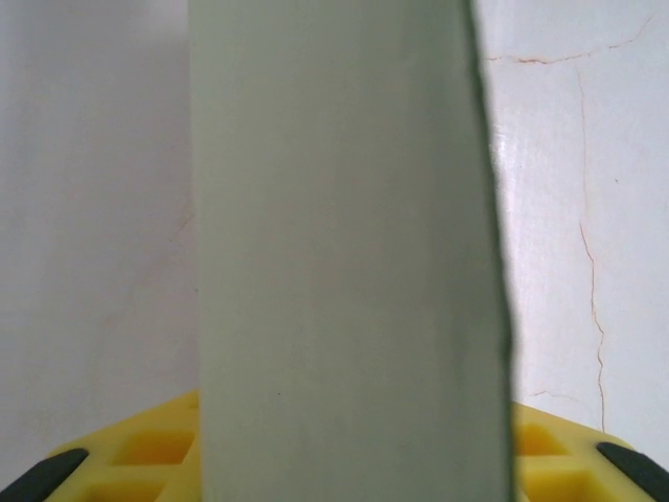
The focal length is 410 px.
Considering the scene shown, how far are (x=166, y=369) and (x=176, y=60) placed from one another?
120mm

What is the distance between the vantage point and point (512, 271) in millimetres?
175

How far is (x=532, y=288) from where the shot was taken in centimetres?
17.5

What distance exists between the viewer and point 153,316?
15.2cm

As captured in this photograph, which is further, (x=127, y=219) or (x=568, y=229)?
(x=568, y=229)

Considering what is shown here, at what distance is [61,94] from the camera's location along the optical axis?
0.509 feet

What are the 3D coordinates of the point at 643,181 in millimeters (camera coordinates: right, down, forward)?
(143, -32, 188)

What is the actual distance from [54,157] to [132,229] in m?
0.039

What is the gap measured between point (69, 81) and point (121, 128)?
2.7 cm

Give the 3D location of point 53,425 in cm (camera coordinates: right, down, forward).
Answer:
(-10.0, 6.2, 14.4)

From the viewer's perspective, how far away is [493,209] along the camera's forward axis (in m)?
0.174

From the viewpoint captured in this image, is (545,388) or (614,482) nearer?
(614,482)

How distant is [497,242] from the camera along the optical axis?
0.173 meters

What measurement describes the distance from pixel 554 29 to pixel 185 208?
0.184m

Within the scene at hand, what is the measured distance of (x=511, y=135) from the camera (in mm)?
181

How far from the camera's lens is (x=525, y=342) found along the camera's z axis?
0.566 feet

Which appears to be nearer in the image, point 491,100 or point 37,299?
point 37,299

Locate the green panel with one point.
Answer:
[344, 251]
